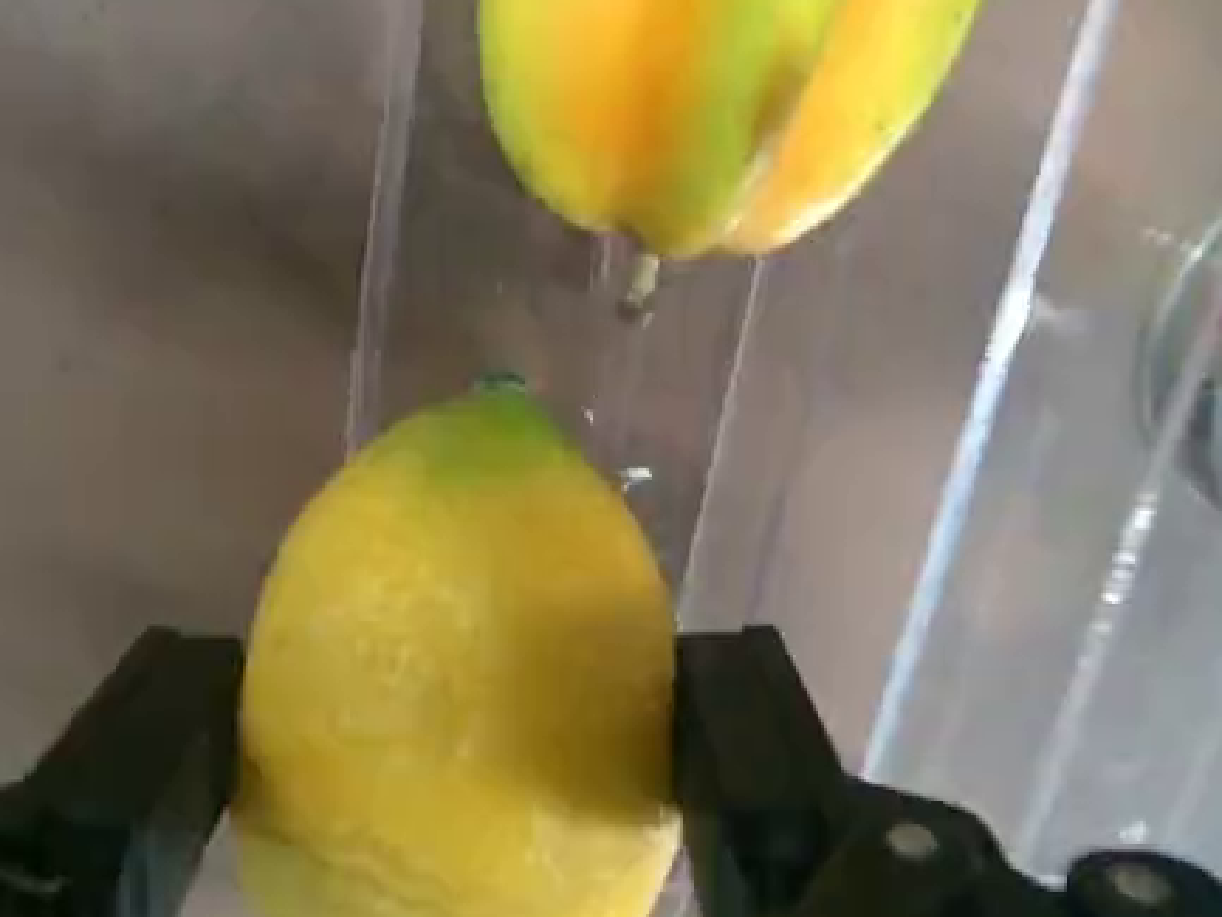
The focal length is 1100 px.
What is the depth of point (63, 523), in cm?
20.0
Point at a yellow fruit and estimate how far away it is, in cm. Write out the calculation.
Position in the image: (452, 811)
Endpoints: (246, 687), (670, 687)
Size in the image = 670 - 246 = 424 px
Physical size ≈ 4.8 cm
Depth = focal length × physical size / size in the image = 1100 × 4.8 / 424 = 12.5 cm
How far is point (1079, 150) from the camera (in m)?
0.212
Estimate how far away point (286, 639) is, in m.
0.122
